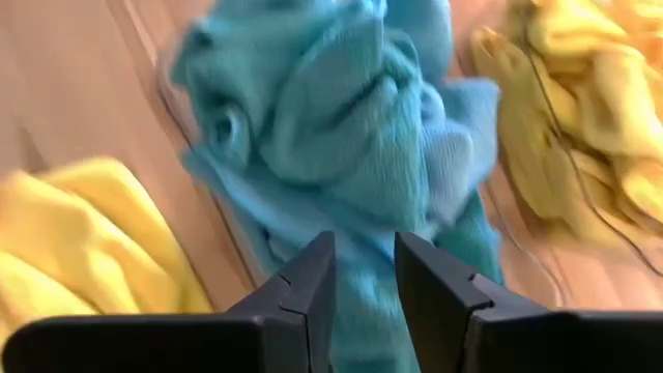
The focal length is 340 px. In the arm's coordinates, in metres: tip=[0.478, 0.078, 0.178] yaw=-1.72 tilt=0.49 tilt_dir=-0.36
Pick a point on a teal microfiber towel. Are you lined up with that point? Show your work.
Teal microfiber towel: pixel (346, 148)
Spot straight below the gripper: (324, 234)
Gap right in the image ≈ 0.001 m
Gap up in the image ≈ 0.046 m
Image right, in the arm's axes = (cos(yaw), sin(yaw)) = (cos(-1.72), sin(-1.72)) = (-0.149, -0.989)
Image up, in the arm's axes = (-sin(yaw), cos(yaw)) = (0.989, -0.149)
Move = gap right × image right + gap up × image up = 0.001 × (-0.149, -0.989) + 0.046 × (0.989, -0.149) = (0.045, -0.008) m
New position = tip + move = (0.478, 0.078) + (0.045, -0.008) = (0.523, 0.070) m
Distance to move = √(0.045² + (-0.008)²) = 0.046 m
Lined up (within 0.02 m)? 0.046 ≥ 0.02, so no
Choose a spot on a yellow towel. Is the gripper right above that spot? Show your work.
Yellow towel: pixel (93, 260)
Spot straight below the gripper: (324, 234)
Gap right in the image ≈ -0.161 m
Gap up in the image ≈ -0.017 m
Image right, in the arm's axes = (cos(yaw), sin(yaw)) = (cos(-1.72), sin(-1.72)) = (-0.149, -0.989)
Image up, in the arm's axes = (-sin(yaw), cos(yaw)) = (0.989, -0.149)
Move = gap right × image right + gap up × image up = -0.161 × (-0.149, -0.989) + (-0.017) × (0.989, -0.149) = (0.007, 0.162) m
New position = tip + move = (0.478, 0.078) + (0.007, 0.162) = (0.485, 0.240) m
Distance to move = √(0.007² + 0.162²) = 0.162 m
Lined up (within 0.02 m)? 0.162 ≥ 0.02, so no
